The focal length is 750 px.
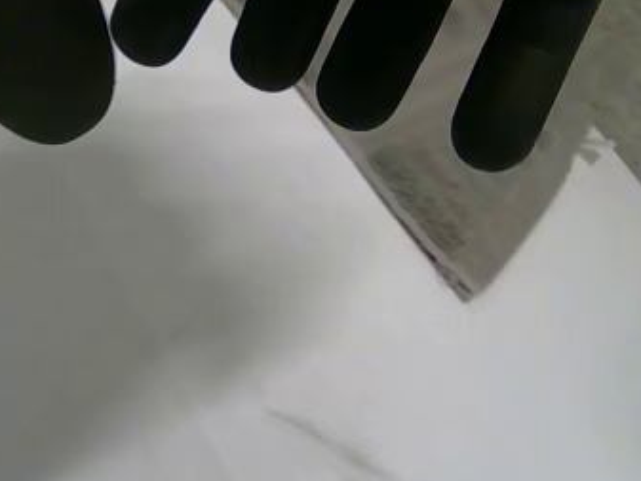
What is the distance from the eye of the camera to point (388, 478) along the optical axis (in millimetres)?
216

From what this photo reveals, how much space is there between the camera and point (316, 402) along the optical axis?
0.216m

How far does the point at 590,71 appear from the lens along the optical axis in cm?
63.6

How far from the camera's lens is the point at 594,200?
1.775 feet

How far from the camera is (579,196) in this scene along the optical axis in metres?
0.525

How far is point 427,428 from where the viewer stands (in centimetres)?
23.9

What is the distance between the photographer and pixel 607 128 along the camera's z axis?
0.638 meters

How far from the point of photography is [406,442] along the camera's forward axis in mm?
229

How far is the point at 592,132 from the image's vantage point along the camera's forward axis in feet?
2.055
